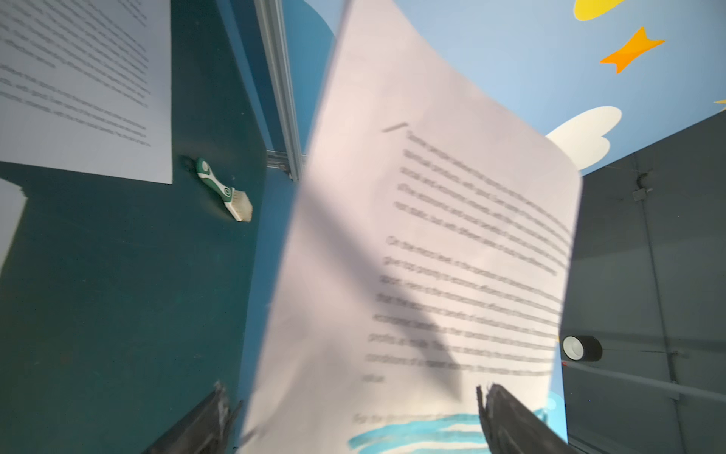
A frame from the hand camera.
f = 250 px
remaining stroke from the gripper tips to the green-white handle (metres) = 0.27
the small brush separation from fingertips (metres) = 0.40
the green-white handle sideways correction (metres) = left: 0.20
